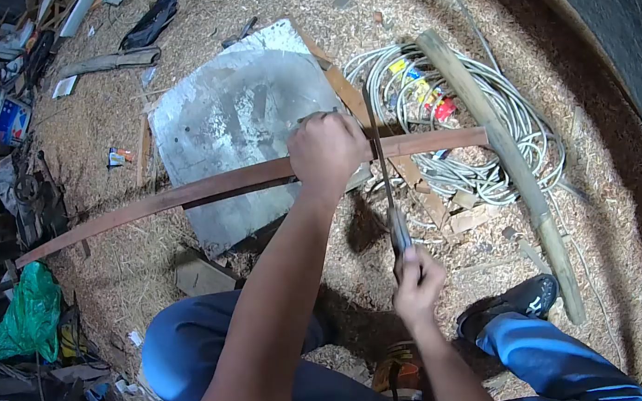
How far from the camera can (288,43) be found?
43.3 cm

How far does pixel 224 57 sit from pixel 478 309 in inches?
29.32

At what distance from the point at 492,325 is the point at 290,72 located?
24.37 inches

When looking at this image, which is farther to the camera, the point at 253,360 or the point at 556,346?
the point at 556,346

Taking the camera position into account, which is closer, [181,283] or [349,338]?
[349,338]

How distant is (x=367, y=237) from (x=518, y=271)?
37.3 centimetres

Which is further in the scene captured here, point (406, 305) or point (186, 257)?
point (186, 257)

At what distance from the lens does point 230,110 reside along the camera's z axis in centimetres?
44.3

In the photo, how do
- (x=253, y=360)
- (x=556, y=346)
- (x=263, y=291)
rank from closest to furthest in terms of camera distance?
(x=253, y=360) < (x=263, y=291) < (x=556, y=346)

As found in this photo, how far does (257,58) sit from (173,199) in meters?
0.272

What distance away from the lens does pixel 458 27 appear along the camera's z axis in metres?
0.522

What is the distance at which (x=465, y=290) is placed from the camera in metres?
0.578

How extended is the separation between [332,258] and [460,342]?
382mm

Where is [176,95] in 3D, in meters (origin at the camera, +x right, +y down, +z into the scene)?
(-0.270, -0.196, 0.453)

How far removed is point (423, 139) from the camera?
1.338 ft

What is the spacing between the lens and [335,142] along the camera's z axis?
1.193 feet

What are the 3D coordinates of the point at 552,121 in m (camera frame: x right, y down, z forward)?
(0.488, -0.190, 0.451)

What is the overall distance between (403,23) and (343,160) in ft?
1.502

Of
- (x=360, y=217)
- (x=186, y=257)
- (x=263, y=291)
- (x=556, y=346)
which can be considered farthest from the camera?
(x=186, y=257)

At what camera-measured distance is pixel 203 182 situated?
0.430 m

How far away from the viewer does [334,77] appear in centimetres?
60.3

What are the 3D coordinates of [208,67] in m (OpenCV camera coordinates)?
(-0.208, -0.240, 0.447)

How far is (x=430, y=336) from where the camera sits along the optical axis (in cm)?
34.2
